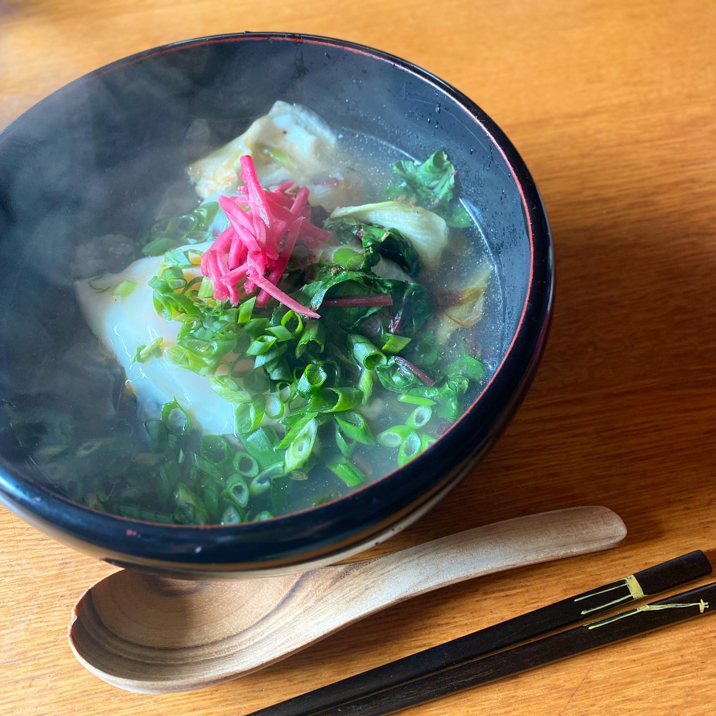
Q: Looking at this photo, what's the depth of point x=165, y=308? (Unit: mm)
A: roughly 328 mm
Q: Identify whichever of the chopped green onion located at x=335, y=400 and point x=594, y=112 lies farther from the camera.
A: point x=594, y=112
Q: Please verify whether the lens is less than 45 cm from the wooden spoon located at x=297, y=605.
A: yes
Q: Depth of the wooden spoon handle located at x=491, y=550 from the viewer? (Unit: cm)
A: roughly 30.4 cm
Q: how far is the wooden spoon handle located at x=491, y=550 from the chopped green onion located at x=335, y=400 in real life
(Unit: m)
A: roughly 0.064 m
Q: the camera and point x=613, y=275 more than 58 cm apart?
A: no
